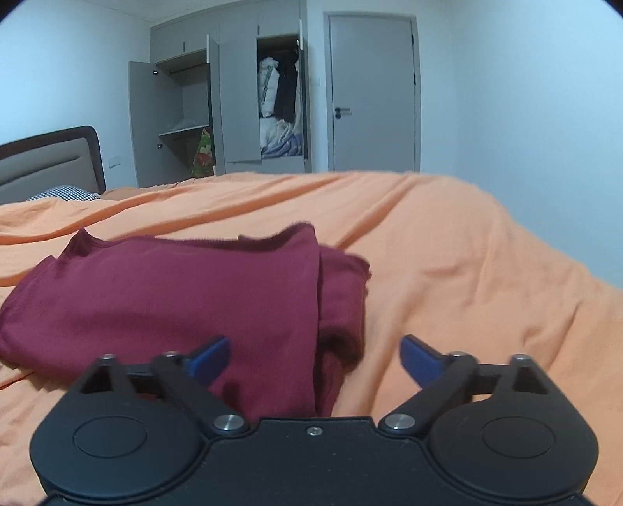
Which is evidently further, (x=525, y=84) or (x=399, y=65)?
(x=399, y=65)

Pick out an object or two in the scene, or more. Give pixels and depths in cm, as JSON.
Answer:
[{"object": "shut door", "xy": [374, 93], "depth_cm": 235.8}, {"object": "open wardrobe", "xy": [241, 105], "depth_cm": 244.2}]

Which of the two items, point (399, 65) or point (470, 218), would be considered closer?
point (470, 218)

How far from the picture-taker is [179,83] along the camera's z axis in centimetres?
271.6

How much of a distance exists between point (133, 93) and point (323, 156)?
6.771 ft

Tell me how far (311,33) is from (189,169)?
6.915 feet

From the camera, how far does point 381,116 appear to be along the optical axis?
2.451 metres

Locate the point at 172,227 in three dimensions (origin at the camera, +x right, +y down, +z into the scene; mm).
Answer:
(-260, -74, 481)

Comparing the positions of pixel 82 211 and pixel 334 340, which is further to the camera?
pixel 82 211

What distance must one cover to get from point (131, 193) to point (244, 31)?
76.11 inches

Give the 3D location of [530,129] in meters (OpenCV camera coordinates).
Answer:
(1.268, -0.821, 1.238)

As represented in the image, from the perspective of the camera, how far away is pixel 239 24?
6.671 ft

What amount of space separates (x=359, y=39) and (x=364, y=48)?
10.4cm

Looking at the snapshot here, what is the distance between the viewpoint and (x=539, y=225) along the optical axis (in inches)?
51.97

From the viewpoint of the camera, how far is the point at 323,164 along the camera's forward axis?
2709mm

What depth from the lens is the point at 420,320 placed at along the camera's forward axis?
23.5 cm

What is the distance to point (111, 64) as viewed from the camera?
1.655m

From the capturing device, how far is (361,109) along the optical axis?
2.442 m
